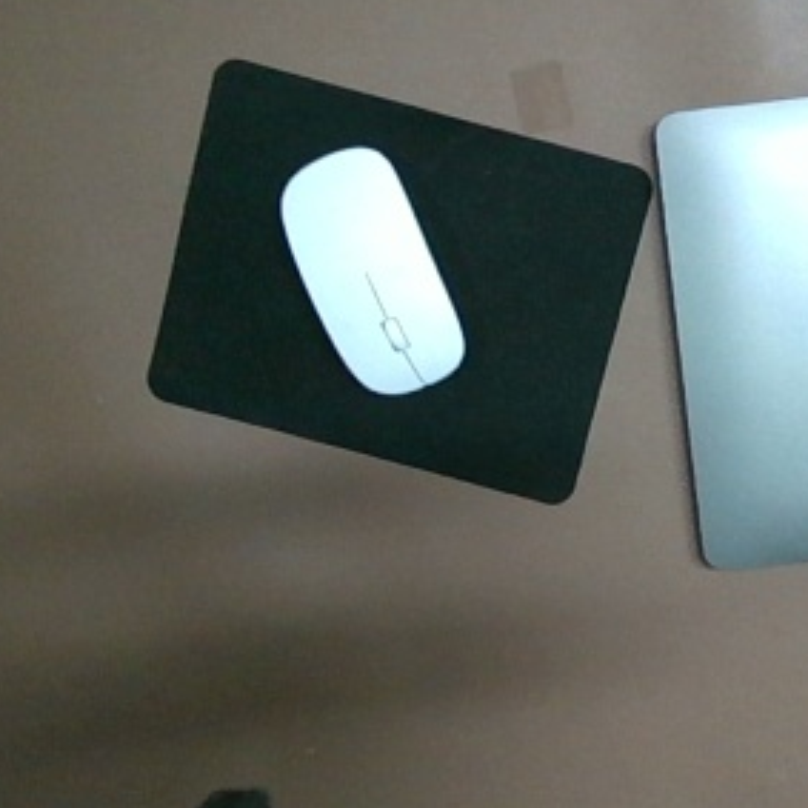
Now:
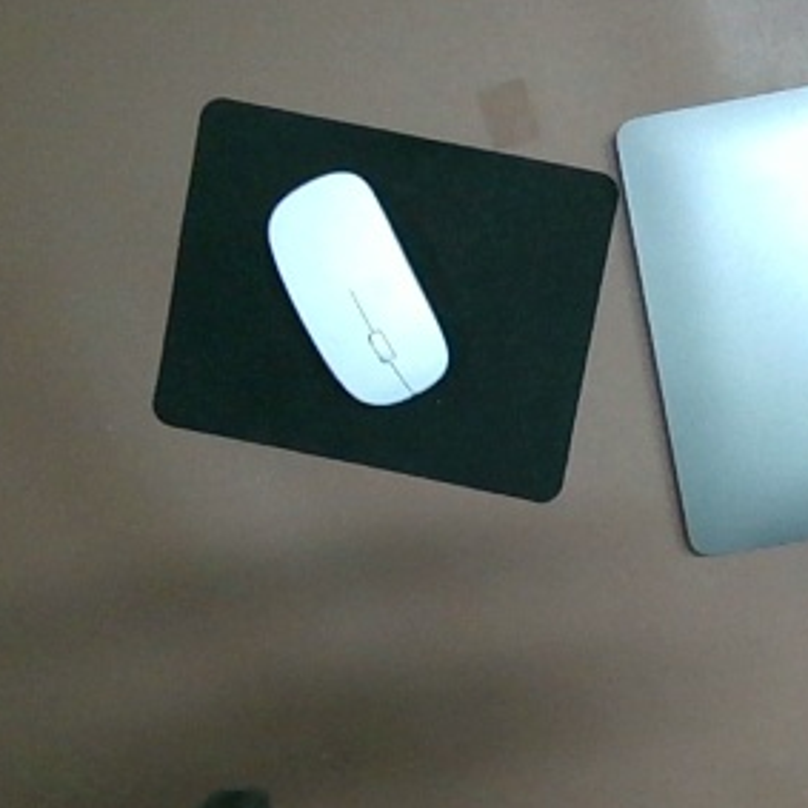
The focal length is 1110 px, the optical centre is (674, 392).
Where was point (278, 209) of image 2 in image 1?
[292, 182]
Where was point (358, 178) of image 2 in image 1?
[378, 154]
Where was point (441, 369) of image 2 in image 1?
[456, 361]
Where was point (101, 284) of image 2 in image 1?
[99, 247]
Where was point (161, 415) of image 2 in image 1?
[156, 390]
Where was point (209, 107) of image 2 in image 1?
[223, 68]
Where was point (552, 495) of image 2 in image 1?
[563, 497]
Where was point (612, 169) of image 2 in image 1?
[647, 164]
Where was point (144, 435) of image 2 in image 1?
[137, 409]
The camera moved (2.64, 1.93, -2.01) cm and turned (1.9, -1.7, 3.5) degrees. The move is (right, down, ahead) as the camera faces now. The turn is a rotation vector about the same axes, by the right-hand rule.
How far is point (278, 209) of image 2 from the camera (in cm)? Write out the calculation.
In image 1: (292, 182)
Lens distortion: small
With the camera's turn undone = (292, 182) rotated by (-1.9, 1.7, -3.5) degrees = (320, 244)
Disparity in x = 320 - 278 = 42 px
Pixels from centre = 320 - 674 = -354 px
Depth = (focal length * move right - pixels from centre * move ahead) / disparity = (1110 * 2.64 - (-354) * (-2.01)) / 42 = (2930.4 - 711.54) / 42 = 2218.86 / 42 = 52.8 cm
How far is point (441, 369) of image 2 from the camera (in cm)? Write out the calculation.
In image 1: (456, 361)
Lens distortion: small
With the camera's turn undone = (456, 361) rotated by (-1.9, 1.7, -3.5) degrees = (490, 410)
Disparity in x = 490 - 441 = 49 px
Pixels from centre = 490 - 674 = -184 px
Depth = (focal length * move right - pixels from centre * move ahead) / disparity = (1110 * 2.64 - (-184) * (-2.01)) / 49 = (2930.4 - 369.84) / 49 = 2560.56 / 49 = 52.3 cm
